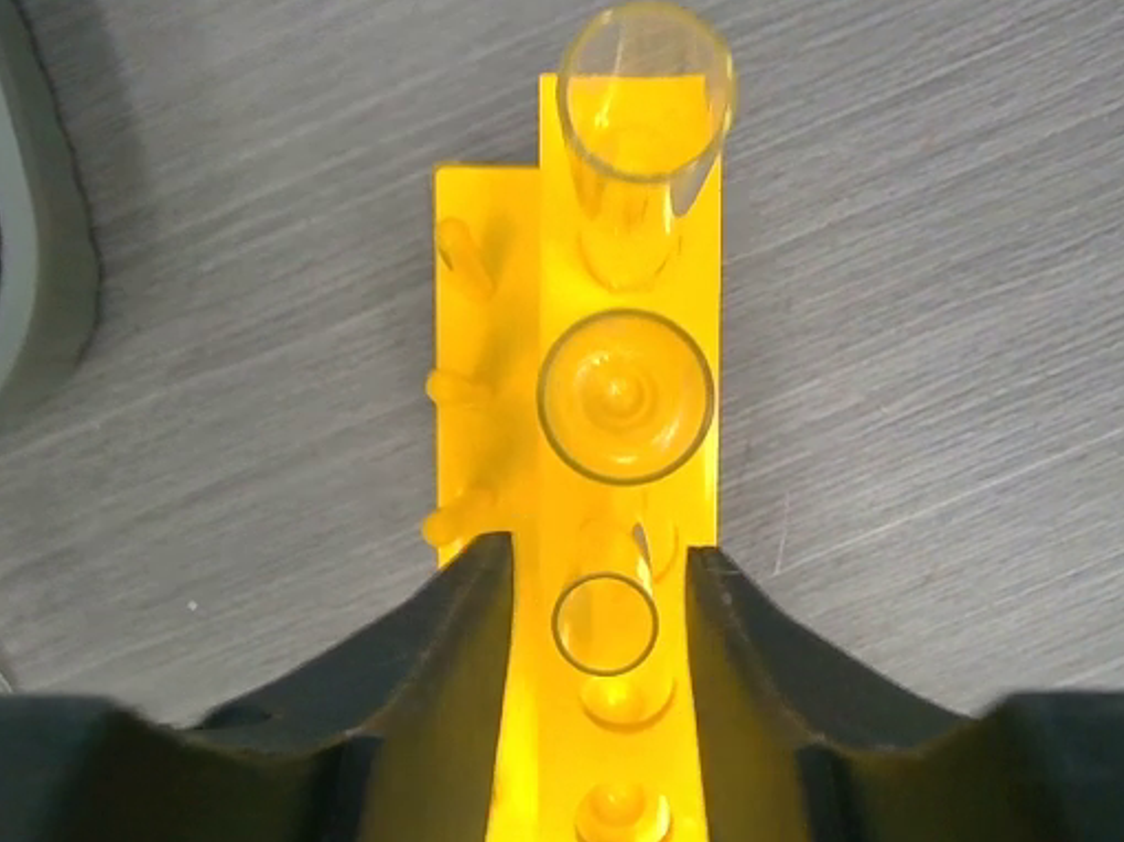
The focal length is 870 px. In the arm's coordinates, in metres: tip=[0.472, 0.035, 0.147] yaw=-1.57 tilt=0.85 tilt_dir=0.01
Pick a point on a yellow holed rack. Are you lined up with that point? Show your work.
Yellow holed rack: pixel (596, 840)
Going straight down, the gripper lands at: (599, 547)
Error right in the image ≈ -0.001 m
Error up in the image ≈ -0.066 m
Image right, in the arm's axes = (cos(yaw), sin(yaw)) = (cos(-1.57), sin(-1.57)) = (0.001, -1.000)
Image up, in the arm's axes = (-sin(yaw), cos(yaw)) = (1.000, 0.001)
Move = error right × image right + error up × image up = -0.001 × (0.001, -1.000) + (-0.066) × (1.000, 0.001) = (-0.066, 0.001) m
Target = tip + move = (0.472, 0.035) + (-0.066, 0.001) = (0.406, 0.036) m
Length of the move = √((-0.066)² + 0.001²) = 0.066 m
Lined up (within 0.02 m)? 0.066 ≥ 0.02, so no
